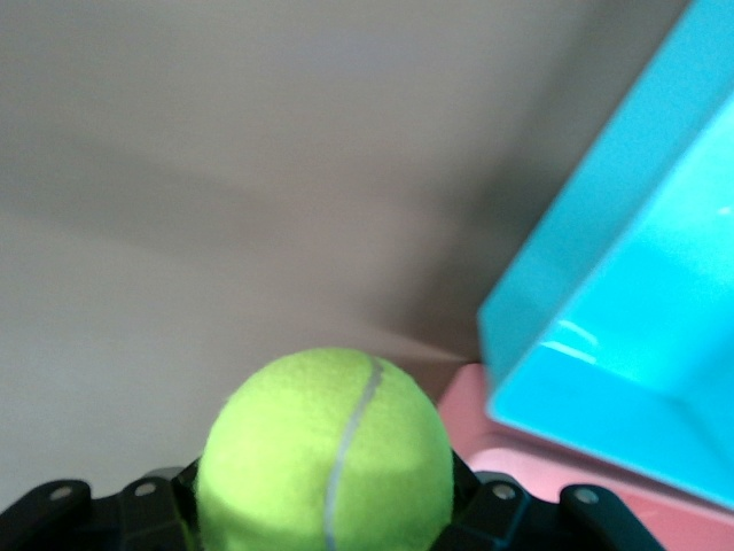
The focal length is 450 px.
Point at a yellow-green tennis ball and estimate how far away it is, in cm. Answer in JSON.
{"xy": [327, 456], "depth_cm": 10.0}
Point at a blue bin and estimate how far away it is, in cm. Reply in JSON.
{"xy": [608, 320], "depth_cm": 35.7}
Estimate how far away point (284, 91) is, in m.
0.280
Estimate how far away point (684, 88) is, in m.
0.212
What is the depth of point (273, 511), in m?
0.095
